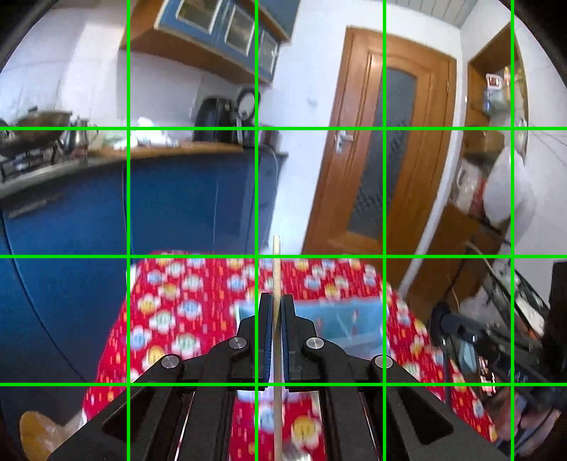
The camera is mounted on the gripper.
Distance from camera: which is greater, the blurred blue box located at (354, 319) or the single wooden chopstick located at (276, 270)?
the blurred blue box
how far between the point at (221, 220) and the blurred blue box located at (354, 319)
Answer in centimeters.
89.8 centimeters
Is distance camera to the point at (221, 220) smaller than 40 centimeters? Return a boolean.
false
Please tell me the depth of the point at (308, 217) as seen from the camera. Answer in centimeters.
163.1 centimeters
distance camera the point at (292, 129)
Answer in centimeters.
143.1 centimeters
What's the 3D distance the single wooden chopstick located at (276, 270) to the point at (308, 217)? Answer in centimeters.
153.3 centimeters
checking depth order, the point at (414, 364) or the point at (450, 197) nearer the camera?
the point at (414, 364)
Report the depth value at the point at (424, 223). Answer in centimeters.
130.5 centimeters
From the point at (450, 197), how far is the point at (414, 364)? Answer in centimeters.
124.1 centimeters
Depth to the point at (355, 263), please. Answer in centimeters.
56.9 centimeters
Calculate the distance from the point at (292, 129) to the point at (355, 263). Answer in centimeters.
123.2 centimeters
